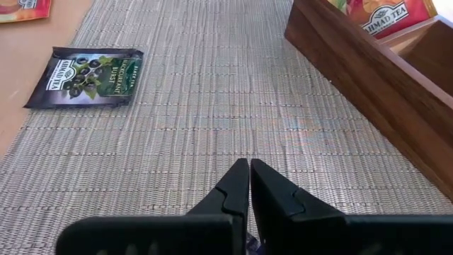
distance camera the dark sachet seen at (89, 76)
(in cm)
18.8
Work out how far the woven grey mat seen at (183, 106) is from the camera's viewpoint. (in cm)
17.8
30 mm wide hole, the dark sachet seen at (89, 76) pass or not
No
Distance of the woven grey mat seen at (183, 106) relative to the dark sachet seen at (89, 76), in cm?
8.5
